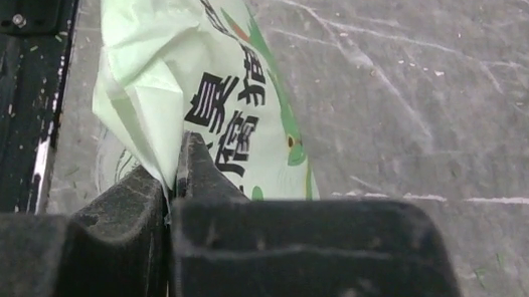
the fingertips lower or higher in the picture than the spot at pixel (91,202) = higher
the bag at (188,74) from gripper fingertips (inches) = 1.0
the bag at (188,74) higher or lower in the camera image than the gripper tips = higher
